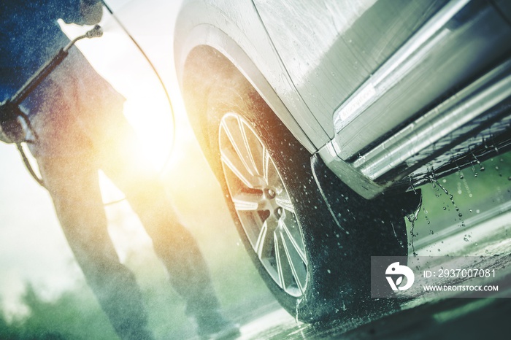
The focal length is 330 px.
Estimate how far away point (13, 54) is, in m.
1.162
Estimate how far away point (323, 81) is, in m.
0.523
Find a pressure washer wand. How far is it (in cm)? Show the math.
Position in the image: (50, 66)
Edge pixels: (9, 102), (98, 25)
Size in the image = √((98 − 9)² + (102 − 25)²) = 118 px
Real size ≈ 40.5 cm
Distance from the camera = focal length × real size ÷ size in the image = 330 × 40.5 ÷ 118 = 113.3 cm
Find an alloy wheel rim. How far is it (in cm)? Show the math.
Position in the image: (263, 205)
Edge pixels: (228, 114), (298, 297)
Size in the image = √((298 − 228)² + (297 − 114)²) = 196 px
Real size ≈ 53.7 cm
Distance from the camera = focal length × real size ÷ size in the image = 330 × 53.7 ÷ 196 = 90.4 cm
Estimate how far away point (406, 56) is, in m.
0.432
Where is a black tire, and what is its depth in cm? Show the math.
Position in the image: (310, 211)
Edge pixels: (212, 89), (378, 312)
Size in the image = √((378 − 212)² + (312 − 89)²) = 278 px
Real size ≈ 57.7 cm
Distance from the camera = focal length × real size ÷ size in the image = 330 × 57.7 ÷ 278 = 68.5 cm
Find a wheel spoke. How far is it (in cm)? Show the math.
Position in the image: (294, 263)
Edge pixels: (281, 230), (303, 292)
Size in the image = √((303 − 281)² + (292 − 230)²) = 66 px
Real size ≈ 17.6 cm
Distance from the camera = focal length × real size ÷ size in the image = 330 × 17.6 ÷ 66 = 88.0 cm
